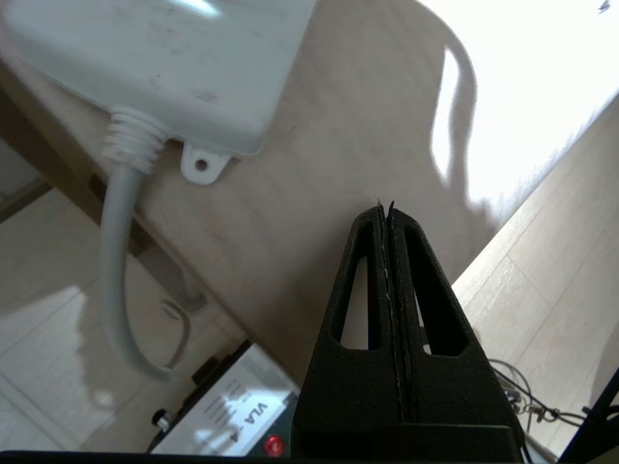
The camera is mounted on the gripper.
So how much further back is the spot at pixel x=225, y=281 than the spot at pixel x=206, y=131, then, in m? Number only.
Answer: 0.023
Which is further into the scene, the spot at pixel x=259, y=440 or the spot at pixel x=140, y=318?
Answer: spot at pixel x=140, y=318
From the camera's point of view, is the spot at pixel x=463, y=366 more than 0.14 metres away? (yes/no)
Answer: No
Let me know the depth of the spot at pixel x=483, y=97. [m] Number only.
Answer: 0.182
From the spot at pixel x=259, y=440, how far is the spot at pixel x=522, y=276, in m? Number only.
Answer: 0.789
